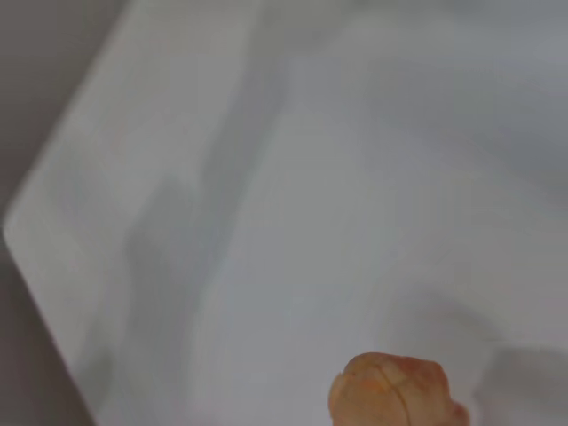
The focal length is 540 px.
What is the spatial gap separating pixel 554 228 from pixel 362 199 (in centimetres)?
11.0

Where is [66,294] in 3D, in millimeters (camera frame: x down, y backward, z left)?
(73, -494, 204)

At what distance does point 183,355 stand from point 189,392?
2.7 centimetres

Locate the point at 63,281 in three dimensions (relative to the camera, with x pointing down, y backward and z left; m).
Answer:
(0.063, -0.504, 0.211)

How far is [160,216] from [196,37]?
0.171 m

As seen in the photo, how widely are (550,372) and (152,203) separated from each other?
33.0 centimetres

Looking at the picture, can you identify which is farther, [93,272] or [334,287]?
[93,272]

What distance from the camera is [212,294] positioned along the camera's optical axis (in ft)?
1.263

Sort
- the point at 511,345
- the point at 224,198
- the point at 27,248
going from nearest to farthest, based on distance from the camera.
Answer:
the point at 511,345 → the point at 224,198 → the point at 27,248

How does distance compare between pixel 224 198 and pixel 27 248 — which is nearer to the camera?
pixel 224 198

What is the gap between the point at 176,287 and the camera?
0.410 meters

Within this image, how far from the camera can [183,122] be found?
0.470m

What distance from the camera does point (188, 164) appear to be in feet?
1.470

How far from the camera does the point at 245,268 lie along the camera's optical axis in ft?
1.227

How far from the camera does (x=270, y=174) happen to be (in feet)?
1.272

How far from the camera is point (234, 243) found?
1.274 ft

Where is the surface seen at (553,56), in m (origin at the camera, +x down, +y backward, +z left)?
(-0.084, -0.288, -0.139)

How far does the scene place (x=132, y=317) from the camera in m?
0.429

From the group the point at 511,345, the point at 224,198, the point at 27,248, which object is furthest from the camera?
the point at 27,248

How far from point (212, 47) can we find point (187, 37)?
0.142 feet

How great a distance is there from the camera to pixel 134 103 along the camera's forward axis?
527 millimetres

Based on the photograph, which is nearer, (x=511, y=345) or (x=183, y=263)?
(x=511, y=345)

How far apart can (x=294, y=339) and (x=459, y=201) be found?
0.129m
